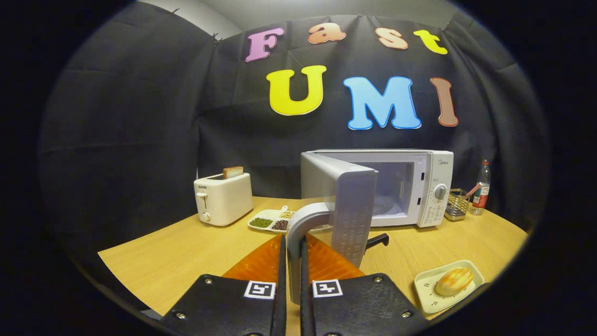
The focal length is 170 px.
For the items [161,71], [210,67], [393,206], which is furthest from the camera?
[210,67]

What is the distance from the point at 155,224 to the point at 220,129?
0.687 meters

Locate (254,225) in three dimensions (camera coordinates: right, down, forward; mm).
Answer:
(-124, 186, 457)

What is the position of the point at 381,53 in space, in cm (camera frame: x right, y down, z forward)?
(43.9, -67.7, 64.3)

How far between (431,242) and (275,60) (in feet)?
3.699

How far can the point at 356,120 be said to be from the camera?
71.5 centimetres

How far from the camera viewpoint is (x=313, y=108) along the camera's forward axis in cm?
76.0

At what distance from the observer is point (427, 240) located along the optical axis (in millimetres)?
323

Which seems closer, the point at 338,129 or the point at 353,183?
the point at 353,183

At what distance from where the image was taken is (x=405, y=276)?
0.714ft

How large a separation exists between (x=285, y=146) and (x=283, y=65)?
1.691 ft

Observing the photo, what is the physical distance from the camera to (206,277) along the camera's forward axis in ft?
0.209

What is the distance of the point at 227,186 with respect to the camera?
0.494m

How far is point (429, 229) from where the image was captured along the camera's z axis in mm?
372

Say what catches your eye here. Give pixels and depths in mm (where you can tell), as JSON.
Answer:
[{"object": "wooden table", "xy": [171, 256], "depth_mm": 272}, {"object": "orange mat", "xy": [261, 264], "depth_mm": 93}, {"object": "bottle", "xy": [482, 188]}, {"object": "bread roll", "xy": [455, 281]}, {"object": "wire basket", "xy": [457, 204]}, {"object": "small square plate", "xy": [431, 292]}]

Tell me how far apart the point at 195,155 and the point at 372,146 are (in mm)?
932

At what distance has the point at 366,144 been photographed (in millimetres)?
717
